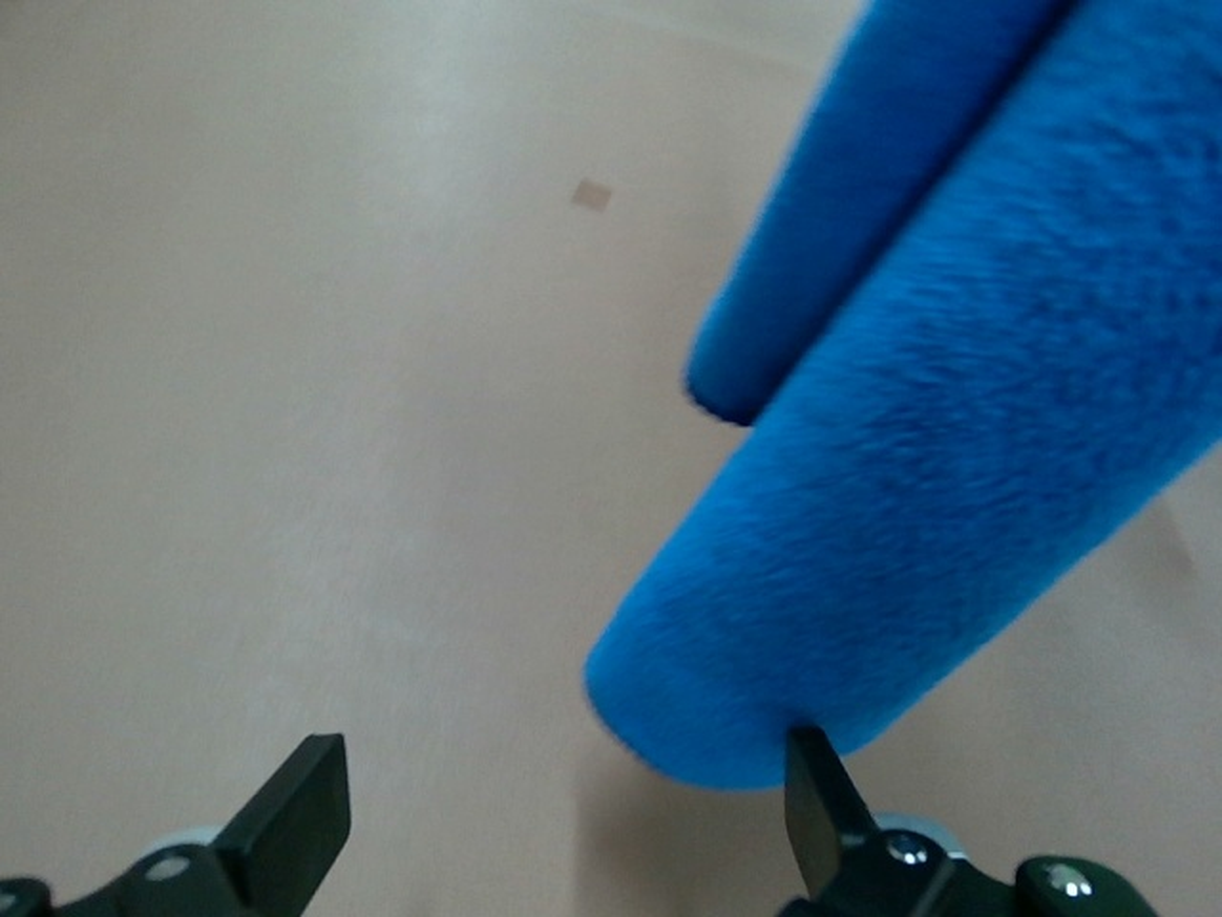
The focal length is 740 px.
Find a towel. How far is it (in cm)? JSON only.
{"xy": [955, 383], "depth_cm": 11.8}
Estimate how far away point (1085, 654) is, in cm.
41.5
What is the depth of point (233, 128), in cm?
47.1
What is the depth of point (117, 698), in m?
0.28
